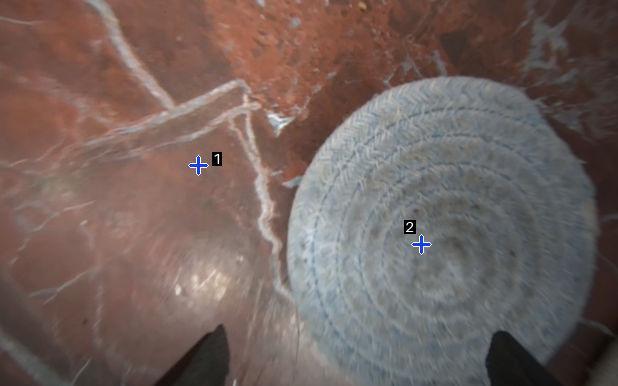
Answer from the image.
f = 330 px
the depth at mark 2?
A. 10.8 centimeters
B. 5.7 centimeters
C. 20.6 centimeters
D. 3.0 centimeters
A
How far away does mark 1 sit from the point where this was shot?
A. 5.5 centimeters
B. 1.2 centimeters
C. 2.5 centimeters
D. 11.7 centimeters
D
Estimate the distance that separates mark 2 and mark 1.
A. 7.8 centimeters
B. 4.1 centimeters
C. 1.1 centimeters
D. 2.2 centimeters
A
